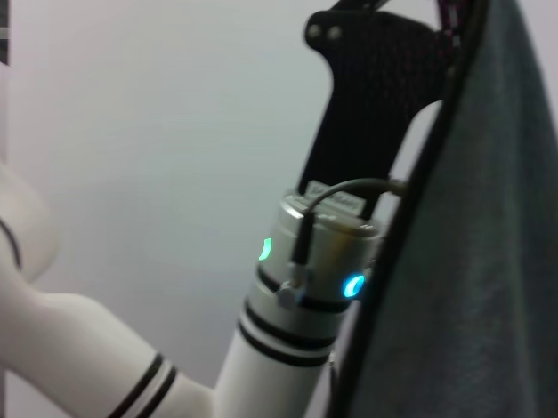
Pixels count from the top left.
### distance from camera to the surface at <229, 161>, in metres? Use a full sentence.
The estimated depth of the surface at <229, 161> from the camera is 0.61 metres.

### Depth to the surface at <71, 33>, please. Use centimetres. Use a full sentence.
Along the camera's viewing axis, the surface at <71, 33> is 63 centimetres out.

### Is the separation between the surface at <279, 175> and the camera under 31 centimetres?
no

